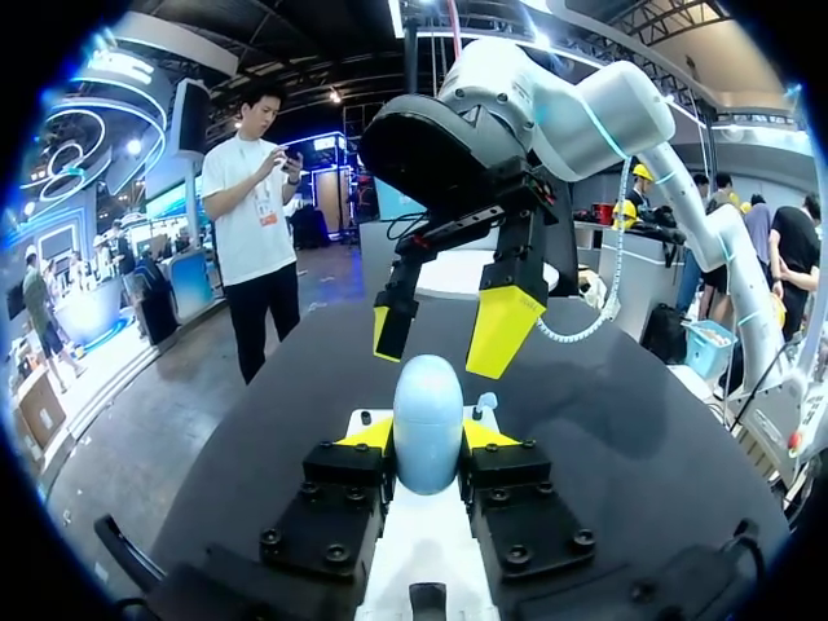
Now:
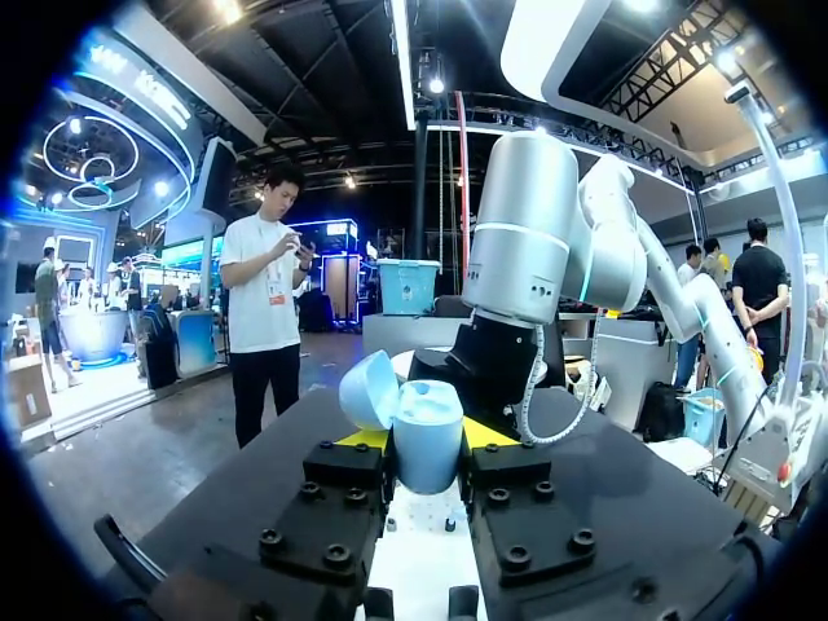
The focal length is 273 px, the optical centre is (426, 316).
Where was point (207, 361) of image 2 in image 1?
[205, 300]
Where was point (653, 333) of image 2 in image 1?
[661, 253]
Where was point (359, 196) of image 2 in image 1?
[345, 108]
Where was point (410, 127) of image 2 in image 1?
[398, 35]
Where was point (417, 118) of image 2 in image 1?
[405, 26]
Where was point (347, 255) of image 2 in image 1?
[337, 168]
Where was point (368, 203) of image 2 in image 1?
[355, 115]
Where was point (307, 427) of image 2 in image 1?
[311, 355]
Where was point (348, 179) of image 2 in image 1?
[333, 94]
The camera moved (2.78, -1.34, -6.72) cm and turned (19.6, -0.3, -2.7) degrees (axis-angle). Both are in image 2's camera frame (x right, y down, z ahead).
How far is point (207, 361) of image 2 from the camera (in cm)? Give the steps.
In image 1: (205, 300)
Lens distortion: too large to triangulate
Estimated depth ≈ 247.1 cm
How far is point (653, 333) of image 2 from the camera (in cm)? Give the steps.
In image 1: (661, 253)
Lens distortion: too large to triangulate
Estimated depth ≈ 146.5 cm
